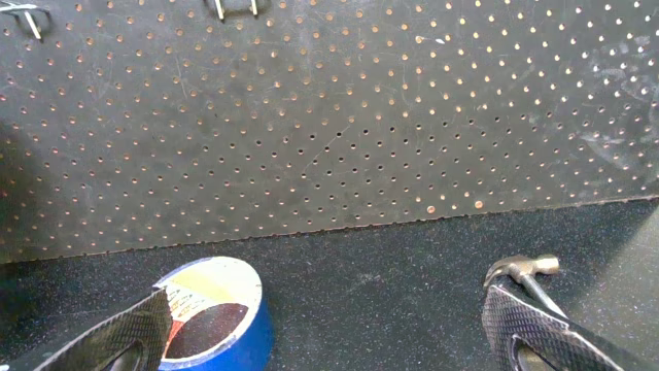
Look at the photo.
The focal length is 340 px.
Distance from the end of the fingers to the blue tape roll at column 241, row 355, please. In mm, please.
140
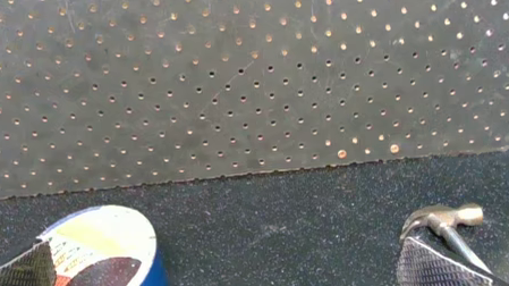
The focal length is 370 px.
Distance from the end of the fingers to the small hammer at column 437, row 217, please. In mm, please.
233
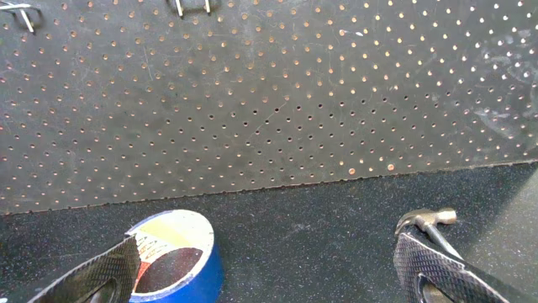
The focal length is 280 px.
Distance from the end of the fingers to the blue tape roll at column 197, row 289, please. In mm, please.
140
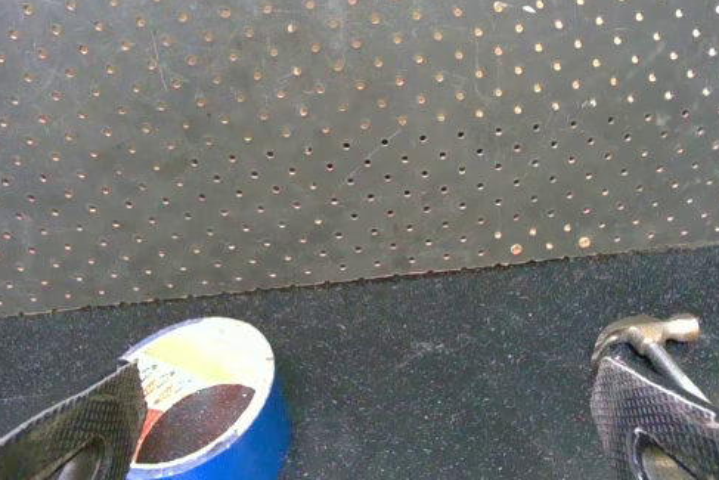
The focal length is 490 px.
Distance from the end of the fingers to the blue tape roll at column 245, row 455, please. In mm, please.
140
